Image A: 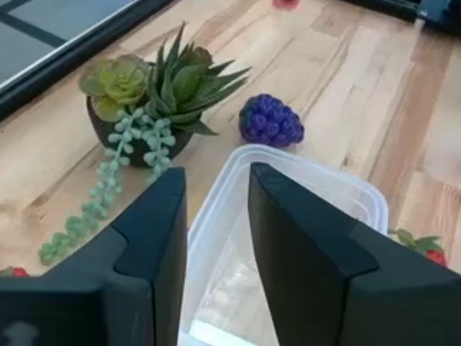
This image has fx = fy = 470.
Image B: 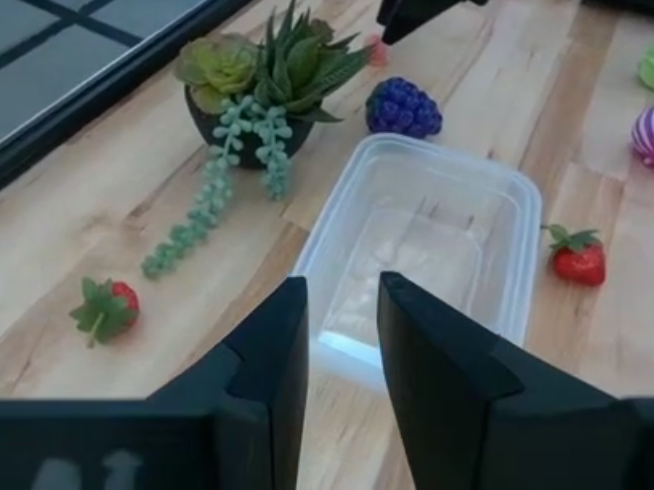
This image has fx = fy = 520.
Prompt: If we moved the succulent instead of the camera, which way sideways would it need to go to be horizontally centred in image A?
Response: right

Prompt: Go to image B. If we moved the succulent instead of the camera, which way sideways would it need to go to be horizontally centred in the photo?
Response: right

